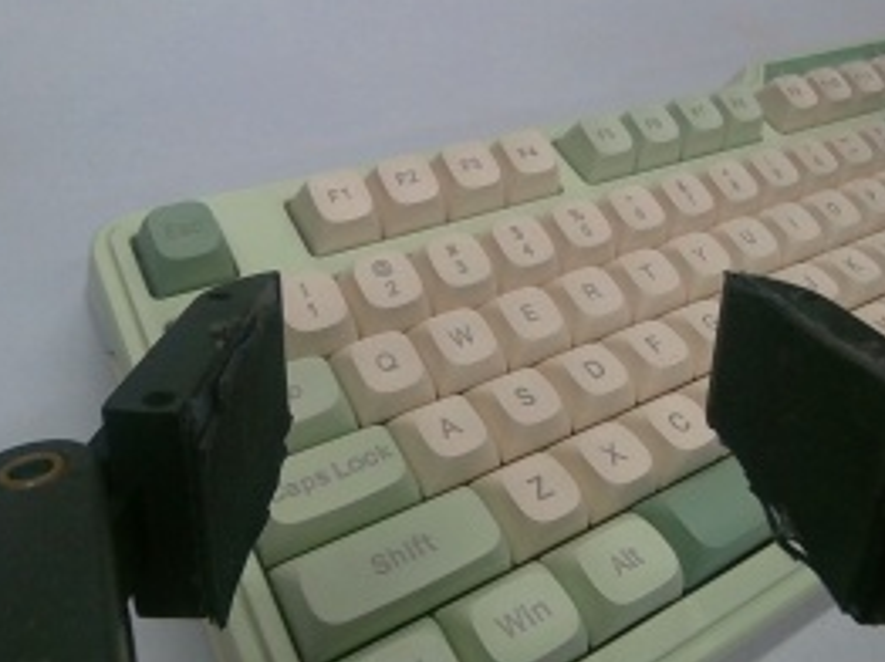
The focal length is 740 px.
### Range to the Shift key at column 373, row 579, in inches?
I'd estimate 4.9 inches.

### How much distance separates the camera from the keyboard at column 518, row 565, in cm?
It's 13.7 centimeters away.

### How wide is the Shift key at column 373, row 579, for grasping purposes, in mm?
16 millimeters or so.

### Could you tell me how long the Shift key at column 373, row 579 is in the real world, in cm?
Roughly 3.9 centimeters at its longest.

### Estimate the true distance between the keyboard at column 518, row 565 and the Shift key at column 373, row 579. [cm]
It's about 2.9 centimeters.

